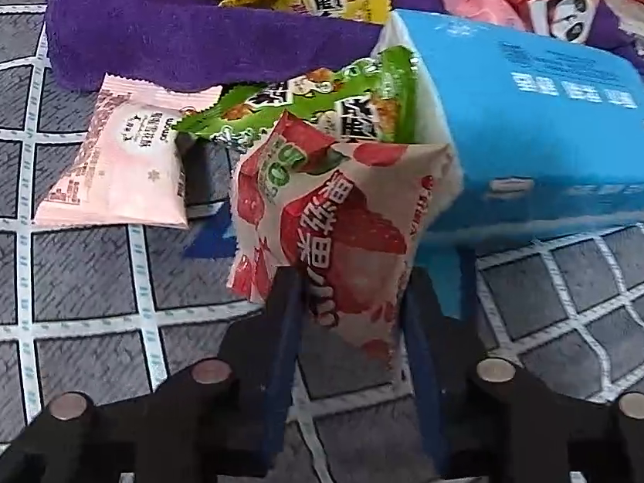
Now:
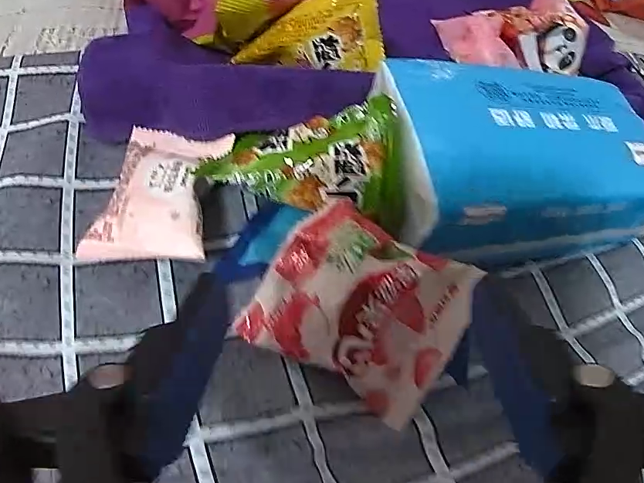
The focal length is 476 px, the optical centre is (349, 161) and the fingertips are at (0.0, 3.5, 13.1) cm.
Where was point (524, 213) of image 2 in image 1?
[549, 189]
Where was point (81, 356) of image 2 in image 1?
[40, 342]
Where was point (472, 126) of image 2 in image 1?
[495, 89]
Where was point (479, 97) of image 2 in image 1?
[501, 59]
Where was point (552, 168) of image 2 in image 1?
[575, 141]
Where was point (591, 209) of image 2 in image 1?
[612, 189]
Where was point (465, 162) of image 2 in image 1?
[487, 128]
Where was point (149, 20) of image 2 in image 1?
out of view
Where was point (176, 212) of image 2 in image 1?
[155, 171]
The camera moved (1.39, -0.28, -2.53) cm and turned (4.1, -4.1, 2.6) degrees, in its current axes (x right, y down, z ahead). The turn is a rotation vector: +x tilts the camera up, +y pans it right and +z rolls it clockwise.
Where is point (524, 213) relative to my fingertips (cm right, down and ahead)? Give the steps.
Same point in image 1: (549, 189)
Lens distortion: large, but it mostly cancels out here
Without the rotation = (549, 189) rotated by (-4.1, 4.1, -2.6) degrees = (594, 215)
Disparity in x = 594 − 524 = 70 px
Pixels from centre = 594 − 349 = 245 px
Depth = (focal length × move right − pixels from centre × move ahead) / disparity = (476 × 1.39 − 245 × (-2.53)) / 70 = (661.64 − (-619.85)) / 70 = 1281.49 / 70 = 18.3 cm
Right of the camera ≈ 7.1 cm
Down from the camera ≈ 2.1 cm
Offset = (right, down, depth) − fingertips = (7.1, 2.1, 18.3) − (0.0, 3.5, 13.1) = (7.1, -1.4, 5.2) cm
Would the fingertips close on that exact spot? no
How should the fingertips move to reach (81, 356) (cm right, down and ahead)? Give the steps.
Same point in image 1: (40, 342)
Lens distortion: large, but it mostly cancels out here
Without the rotation = (40, 342) rotated by (-4.1, 4.1, -2.6) degrees = (87, 387)
Disparity in y = 387 − 356 = 31 px
Pixels from centre = 387 − 161 = 226 px
Depth = (focal length × move down − pixels from centre × move ahead) / disparity = (476 × (-0.28) − 226 × (-2.53)) / 31 = (-133.28 − (-571.78)) / 31 = 438.5 / 31 = 14.1 cm
Right of the camera ≈ -9.6 cm
Down from the camera ≈ 7.1 cm
Offset = (right, down, depth) − fingertips = (-9.6, 7.1, 14.1) − (0.0, 3.5, 13.1) = (-9.6, 3.6, 1.0) cm
Would the fingertips close on that exact spot? no
